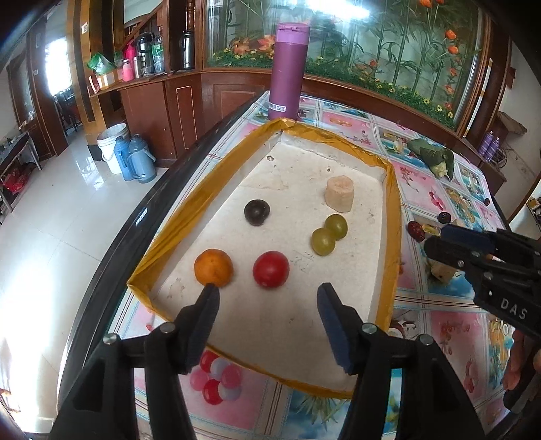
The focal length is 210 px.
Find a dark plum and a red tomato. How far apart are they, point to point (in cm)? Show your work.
Dark plum: at (257, 212), depth ≈ 20.1 cm
Red tomato: at (271, 269), depth ≈ 15.9 cm
Difference across the image ≈ 5.0 cm
Depth difference = 20.1 - 15.9 = 4.2 cm
Distance = √(difference across the image² + depth difference²) = √(5.0² + 4.2²) = 6.5 cm
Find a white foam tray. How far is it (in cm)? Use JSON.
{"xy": [392, 217], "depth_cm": 20.2}
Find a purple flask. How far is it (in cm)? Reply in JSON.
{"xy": [287, 71], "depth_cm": 29.6}
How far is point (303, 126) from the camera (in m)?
0.271
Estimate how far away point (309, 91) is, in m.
0.990
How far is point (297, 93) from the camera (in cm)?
33.8
